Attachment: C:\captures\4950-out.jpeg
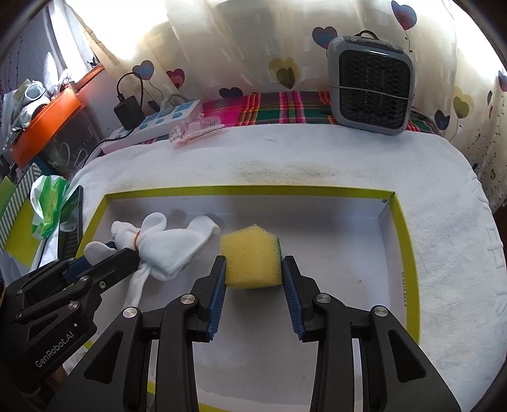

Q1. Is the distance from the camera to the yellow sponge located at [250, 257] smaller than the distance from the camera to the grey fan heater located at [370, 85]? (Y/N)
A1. Y

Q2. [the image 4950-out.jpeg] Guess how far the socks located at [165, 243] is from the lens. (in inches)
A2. In camera coordinates, the socks located at [165, 243] have a depth of 4.7 inches.

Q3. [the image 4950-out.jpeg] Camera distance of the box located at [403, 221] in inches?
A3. Seen from the camera, the box located at [403, 221] lies at a depth of 3.9 inches.

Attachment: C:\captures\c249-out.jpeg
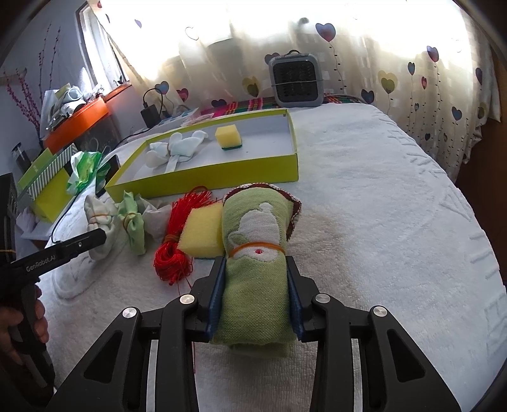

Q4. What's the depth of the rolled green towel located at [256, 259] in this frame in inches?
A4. From the viewpoint of this photo, the rolled green towel located at [256, 259] is 3.9 inches away.

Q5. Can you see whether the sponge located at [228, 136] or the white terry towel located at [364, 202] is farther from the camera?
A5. Of the sponge located at [228, 136] and the white terry towel located at [364, 202], the one farther from the camera is the sponge.

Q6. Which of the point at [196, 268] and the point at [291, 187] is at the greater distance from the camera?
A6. In this photo, of the point at [196, 268] and the point at [291, 187], the more distant one is the point at [291, 187].

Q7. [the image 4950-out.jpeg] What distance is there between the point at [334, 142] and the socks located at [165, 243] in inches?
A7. The point at [334, 142] and the socks located at [165, 243] sit about 8.3 inches from each other.

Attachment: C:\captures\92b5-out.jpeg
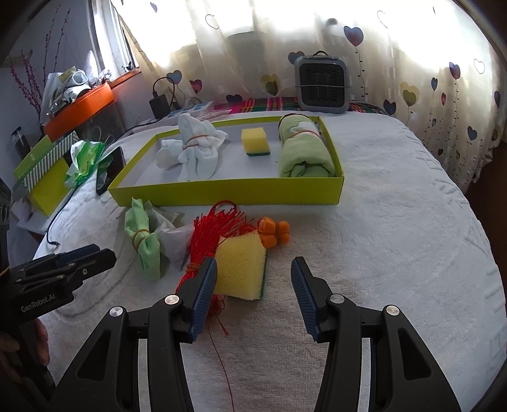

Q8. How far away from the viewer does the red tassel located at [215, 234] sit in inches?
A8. The picture puts the red tassel located at [215, 234] at a depth of 6.0 inches.

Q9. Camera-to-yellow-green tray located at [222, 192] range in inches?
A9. The distance between the lens and the yellow-green tray located at [222, 192] is 7.2 inches.

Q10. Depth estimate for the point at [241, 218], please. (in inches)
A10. In this image, the depth of the point at [241, 218] is roughly 6.5 inches.

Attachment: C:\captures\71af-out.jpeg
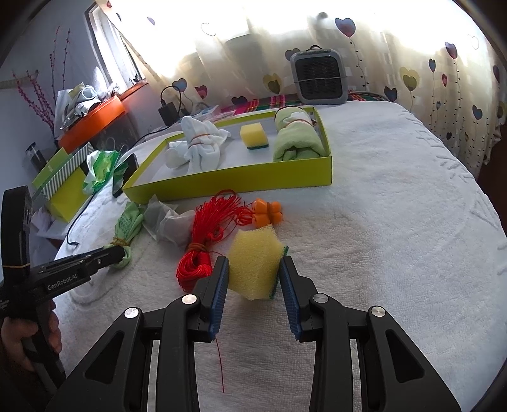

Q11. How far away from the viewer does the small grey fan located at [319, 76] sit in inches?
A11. The distance between the camera and the small grey fan located at [319, 76] comes out to 12.6 inches.

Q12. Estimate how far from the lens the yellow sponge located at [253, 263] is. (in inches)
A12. The yellow sponge located at [253, 263] lies at roughly 4.3 inches from the camera.

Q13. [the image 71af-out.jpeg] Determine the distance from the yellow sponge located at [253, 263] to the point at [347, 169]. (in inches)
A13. The 3D distance between the yellow sponge located at [253, 263] and the point at [347, 169] comes to 6.0 inches.

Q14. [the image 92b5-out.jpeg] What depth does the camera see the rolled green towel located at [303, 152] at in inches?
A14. As far as I can tell, the rolled green towel located at [303, 152] is 6.6 inches from the camera.

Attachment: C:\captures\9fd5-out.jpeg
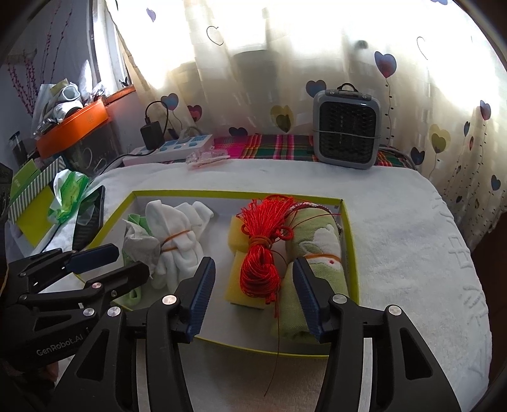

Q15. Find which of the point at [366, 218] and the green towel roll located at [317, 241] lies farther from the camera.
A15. Between the point at [366, 218] and the green towel roll located at [317, 241], the object deeper in the scene is the point at [366, 218].

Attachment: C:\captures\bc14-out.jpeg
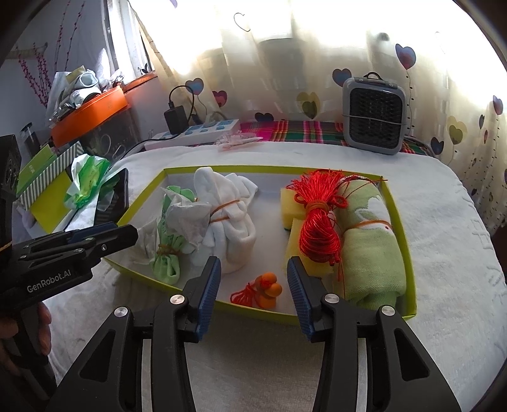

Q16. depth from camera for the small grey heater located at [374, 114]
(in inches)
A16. The distance between the lens and the small grey heater located at [374, 114] is 9.7 inches.

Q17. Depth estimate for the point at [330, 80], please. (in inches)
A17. The estimated depth of the point at [330, 80] from the camera is 12.8 inches.

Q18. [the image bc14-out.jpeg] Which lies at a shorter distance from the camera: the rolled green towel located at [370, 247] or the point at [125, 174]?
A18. Looking at the rolled green towel located at [370, 247] and the point at [125, 174], the camera sits closer to the rolled green towel located at [370, 247].

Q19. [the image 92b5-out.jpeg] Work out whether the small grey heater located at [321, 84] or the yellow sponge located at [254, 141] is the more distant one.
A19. Of the small grey heater located at [321, 84] and the yellow sponge located at [254, 141], the one with the larger depth is the small grey heater.

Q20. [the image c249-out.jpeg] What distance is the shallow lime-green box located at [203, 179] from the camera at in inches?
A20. The depth at the shallow lime-green box located at [203, 179] is 8.2 inches.

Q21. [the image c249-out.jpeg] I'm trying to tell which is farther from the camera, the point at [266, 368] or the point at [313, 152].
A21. Between the point at [266, 368] and the point at [313, 152], the more distant from the lens is the point at [313, 152].

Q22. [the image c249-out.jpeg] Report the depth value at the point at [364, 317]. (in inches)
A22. Relative to the camera, the point at [364, 317] sits at a depth of 2.6 inches.

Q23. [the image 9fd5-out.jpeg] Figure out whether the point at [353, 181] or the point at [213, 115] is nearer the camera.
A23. Comparing the point at [213, 115] with the point at [353, 181], the nearer to the camera is the point at [353, 181].

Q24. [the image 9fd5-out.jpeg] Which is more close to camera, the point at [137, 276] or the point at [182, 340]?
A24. Checking the point at [137, 276] against the point at [182, 340], the one with less depth is the point at [182, 340].

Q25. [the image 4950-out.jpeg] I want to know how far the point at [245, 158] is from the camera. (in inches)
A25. From the lens, the point at [245, 158] is about 8.4 inches away.

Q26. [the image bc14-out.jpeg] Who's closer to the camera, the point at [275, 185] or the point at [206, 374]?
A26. Looking at the point at [275, 185] and the point at [206, 374], what sits nearer the lens is the point at [206, 374].

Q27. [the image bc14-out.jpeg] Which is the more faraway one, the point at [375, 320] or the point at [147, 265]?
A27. Measured from the camera, the farther of the point at [375, 320] and the point at [147, 265] is the point at [147, 265].

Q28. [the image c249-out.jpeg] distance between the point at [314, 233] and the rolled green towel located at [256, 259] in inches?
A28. The actual distance between the point at [314, 233] and the rolled green towel located at [256, 259] is close to 3.0 inches.

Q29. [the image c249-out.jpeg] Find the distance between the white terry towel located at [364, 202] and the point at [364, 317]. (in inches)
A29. The white terry towel located at [364, 202] and the point at [364, 317] sit about 5.0 inches from each other.

